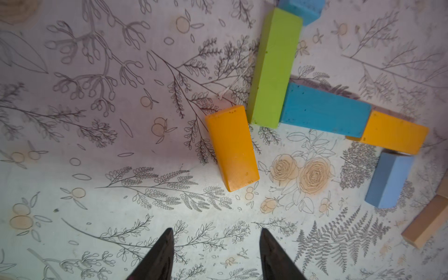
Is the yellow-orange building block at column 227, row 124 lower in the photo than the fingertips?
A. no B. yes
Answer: A.
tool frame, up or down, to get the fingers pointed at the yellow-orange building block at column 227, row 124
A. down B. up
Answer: B.
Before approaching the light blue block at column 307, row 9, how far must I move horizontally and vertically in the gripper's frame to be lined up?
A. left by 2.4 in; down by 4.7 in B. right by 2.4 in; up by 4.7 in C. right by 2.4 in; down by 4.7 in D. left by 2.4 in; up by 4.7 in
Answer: B.
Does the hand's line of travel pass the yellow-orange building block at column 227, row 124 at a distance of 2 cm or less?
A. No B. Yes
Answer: A.
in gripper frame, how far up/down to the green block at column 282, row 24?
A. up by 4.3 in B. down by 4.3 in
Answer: A.
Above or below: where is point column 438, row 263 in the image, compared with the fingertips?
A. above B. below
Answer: B.
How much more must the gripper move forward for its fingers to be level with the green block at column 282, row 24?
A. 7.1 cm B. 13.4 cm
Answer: A.
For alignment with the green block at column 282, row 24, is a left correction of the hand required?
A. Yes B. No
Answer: B.
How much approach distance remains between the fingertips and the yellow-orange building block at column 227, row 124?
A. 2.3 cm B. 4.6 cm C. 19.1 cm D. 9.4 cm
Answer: B.
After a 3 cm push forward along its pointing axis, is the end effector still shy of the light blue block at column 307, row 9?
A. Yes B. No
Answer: A.
